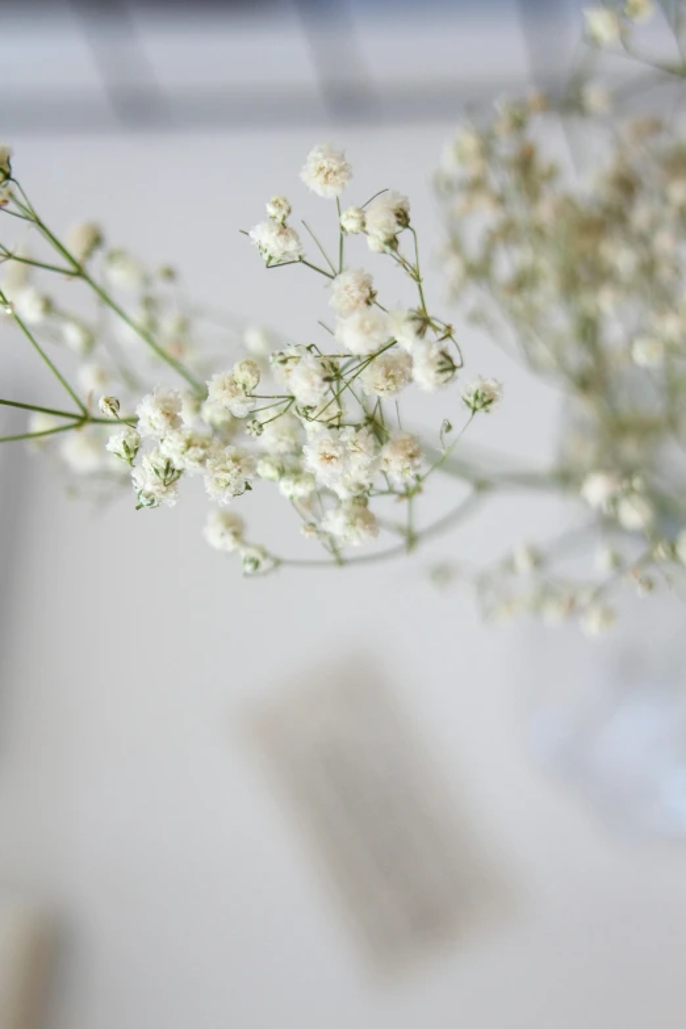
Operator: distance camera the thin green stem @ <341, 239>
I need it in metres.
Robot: 0.194 m
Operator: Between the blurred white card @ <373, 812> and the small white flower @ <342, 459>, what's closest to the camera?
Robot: the small white flower
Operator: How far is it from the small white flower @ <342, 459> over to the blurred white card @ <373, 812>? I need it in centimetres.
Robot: 17.2 cm
